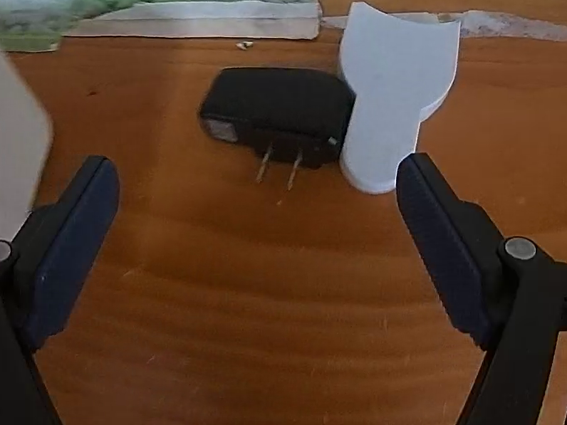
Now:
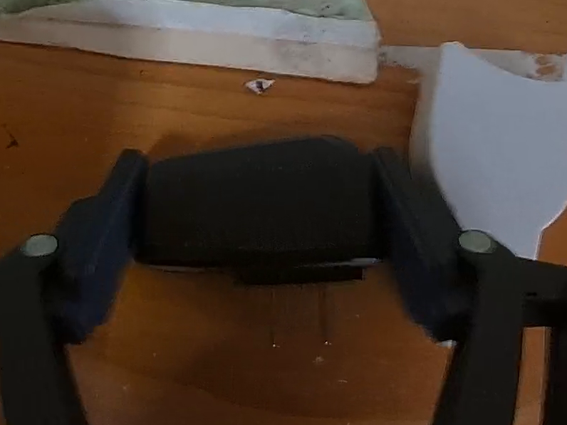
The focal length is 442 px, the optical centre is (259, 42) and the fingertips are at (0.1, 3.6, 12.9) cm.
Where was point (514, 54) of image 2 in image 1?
[421, 14]
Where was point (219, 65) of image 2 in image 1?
[221, 36]
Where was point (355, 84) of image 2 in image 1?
[304, 39]
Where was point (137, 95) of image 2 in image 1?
[171, 57]
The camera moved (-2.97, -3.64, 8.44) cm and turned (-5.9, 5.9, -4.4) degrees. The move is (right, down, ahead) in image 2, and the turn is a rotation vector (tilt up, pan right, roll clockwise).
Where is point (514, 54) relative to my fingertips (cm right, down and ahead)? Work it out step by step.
Match in image 1: (421, 14)
Lens distortion: too large to triangulate
Depth by eye ~ 14.3 cm
Right of the camera ~ 9.4 cm
Down from the camera ~ 0.4 cm
From the fingertips = (right, down, depth) - fingertips = (9.4, 0.4, 14.3) - (0.1, 3.6, 12.9) = (9.3, -3.2, 1.4) cm
Between the fingers? no
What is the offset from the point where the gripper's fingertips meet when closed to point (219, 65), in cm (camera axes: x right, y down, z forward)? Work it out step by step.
Match in image 1: (221, 36)
Lens distortion: small
With the camera's turn undone = (221, 36) rotated by (5.9, -5.9, 4.4) degrees = (176, -15)
Shift in y = -15 - 65 = -80 px
Pixels from centre = -15 - 42 = -57 px
Depth = (focal length * move down - pixels from centre * move ahead) / shift = (442 * (-3.64) - (-57) * 8.44) / (-80) = (-1608.88 - (-481.08)) / (-80) = -1127.8 / (-80) = 14.1 cm
Right of the camera = (x - centre x) * depth / focal length = (219 - 259) * 14.1 / 442 = -1.3 cm
Down from the camera = (y - centre y) * depth / focal length = (65 - 42) * 14.1 / 442 = 0.7 cm
From the fingertips = (right, down, depth) - fingertips = (-1.3, 0.7, 14.1) - (0.1, 3.6, 12.9) = (-1.4, -2.9, 1.2) cm
Between the fingers? no
